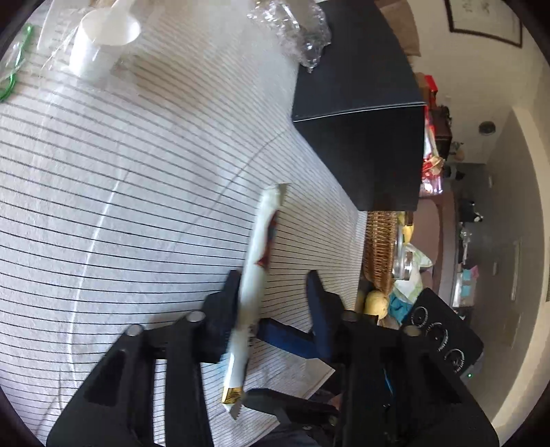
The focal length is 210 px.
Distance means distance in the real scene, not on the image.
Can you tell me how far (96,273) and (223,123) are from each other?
0.103m

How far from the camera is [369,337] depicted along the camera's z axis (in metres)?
0.066

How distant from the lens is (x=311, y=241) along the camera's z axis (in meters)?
0.215

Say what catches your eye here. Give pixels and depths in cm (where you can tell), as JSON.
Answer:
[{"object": "white scoop", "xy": [102, 45]}, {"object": "wicker basket", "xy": [378, 254], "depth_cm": 39.9}, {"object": "tall black box", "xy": [361, 110], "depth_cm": 13.8}]

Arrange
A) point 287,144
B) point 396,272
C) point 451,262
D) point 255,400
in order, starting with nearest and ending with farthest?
point 255,400
point 287,144
point 396,272
point 451,262

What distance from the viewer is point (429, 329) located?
0.110 m

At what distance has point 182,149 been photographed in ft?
0.308

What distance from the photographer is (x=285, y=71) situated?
0.547ft

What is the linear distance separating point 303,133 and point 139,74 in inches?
5.97

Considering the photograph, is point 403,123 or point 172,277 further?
point 403,123

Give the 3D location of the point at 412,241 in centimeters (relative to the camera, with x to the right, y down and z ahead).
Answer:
(112.8, 16.4, 145.6)

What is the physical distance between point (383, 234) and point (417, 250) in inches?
54.03

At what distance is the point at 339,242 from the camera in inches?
11.67

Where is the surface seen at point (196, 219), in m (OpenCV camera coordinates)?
(-0.039, -0.001, 0.103)

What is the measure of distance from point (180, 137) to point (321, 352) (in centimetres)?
11.5

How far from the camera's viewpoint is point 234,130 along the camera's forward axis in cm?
12.2

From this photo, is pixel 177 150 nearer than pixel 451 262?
Yes

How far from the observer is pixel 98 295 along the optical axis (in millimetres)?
60
